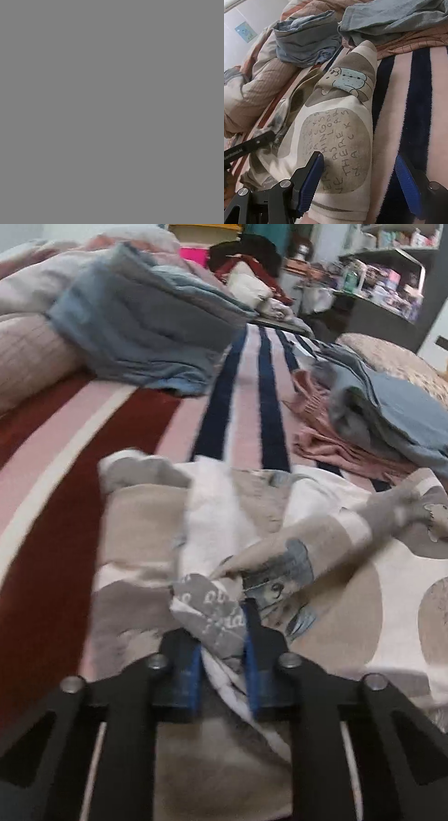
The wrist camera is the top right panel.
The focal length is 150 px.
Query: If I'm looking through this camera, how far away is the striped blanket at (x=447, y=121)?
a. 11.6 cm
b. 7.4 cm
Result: a
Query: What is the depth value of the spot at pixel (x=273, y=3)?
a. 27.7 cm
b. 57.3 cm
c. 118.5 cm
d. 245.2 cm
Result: d
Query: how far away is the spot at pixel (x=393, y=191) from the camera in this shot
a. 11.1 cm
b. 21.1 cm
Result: a
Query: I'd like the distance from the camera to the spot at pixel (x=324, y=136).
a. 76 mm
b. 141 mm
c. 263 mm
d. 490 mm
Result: b
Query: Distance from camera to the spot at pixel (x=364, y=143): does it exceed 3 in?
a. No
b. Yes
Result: b
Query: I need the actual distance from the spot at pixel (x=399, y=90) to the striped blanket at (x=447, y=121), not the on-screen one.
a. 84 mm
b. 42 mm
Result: a
